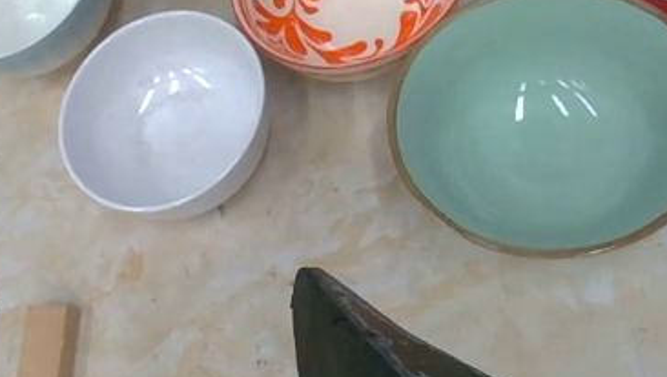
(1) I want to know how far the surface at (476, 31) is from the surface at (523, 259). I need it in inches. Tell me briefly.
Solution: roughly 4.1 inches
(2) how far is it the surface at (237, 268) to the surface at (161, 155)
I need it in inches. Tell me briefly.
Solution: It's about 3.1 inches.
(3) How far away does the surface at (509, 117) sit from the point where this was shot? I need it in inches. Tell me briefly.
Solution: Maybe 14.9 inches.
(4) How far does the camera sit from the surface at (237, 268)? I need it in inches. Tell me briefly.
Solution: 15.8 inches from the camera.
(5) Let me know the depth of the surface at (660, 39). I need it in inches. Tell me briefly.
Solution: 13.4 inches from the camera.
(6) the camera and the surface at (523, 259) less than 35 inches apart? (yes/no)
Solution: yes
